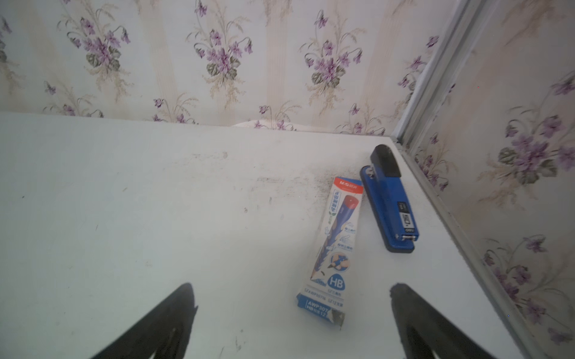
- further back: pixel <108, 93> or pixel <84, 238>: pixel <108, 93>
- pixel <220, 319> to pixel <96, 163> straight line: 0.328 m
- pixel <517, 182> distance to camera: 0.279 m
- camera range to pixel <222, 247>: 0.255 m
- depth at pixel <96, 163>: 0.344 m
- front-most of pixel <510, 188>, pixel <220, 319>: pixel <220, 319>
